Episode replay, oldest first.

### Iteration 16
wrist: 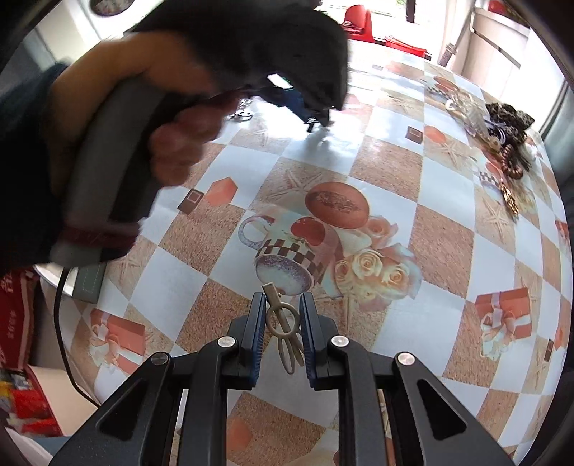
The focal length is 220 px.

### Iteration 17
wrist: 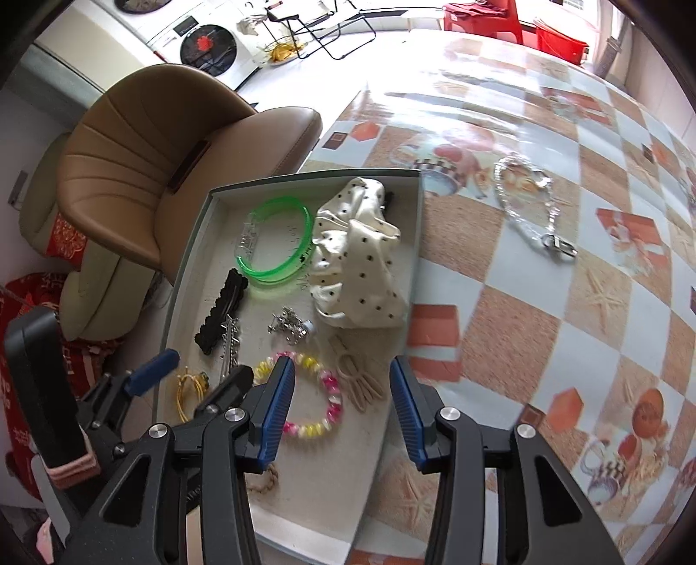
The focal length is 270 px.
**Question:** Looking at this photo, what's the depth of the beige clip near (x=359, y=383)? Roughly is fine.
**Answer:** Approx. 0.18 m

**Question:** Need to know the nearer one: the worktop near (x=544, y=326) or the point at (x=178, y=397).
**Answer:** The worktop near (x=544, y=326)

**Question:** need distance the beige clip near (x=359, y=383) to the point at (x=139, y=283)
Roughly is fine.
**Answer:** Approx. 1.27 m

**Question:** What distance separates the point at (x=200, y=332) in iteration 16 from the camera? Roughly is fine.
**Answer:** Approx. 0.15 m

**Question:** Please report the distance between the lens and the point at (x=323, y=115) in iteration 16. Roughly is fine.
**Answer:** Approx. 0.17 m

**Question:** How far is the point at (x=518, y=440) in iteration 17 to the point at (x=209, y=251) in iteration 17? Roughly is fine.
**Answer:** Approx. 0.29 m

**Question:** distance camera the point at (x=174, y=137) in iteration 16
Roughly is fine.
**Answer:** Approx. 0.08 m

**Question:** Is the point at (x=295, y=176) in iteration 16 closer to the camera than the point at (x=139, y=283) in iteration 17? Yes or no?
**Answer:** Yes

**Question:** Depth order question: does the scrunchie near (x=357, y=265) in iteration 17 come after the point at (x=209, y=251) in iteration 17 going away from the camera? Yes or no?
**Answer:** No

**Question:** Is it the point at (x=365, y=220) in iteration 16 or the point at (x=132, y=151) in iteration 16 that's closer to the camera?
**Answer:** The point at (x=132, y=151) in iteration 16

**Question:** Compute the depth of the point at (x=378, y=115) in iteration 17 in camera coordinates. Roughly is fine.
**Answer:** Approx. 0.24 m

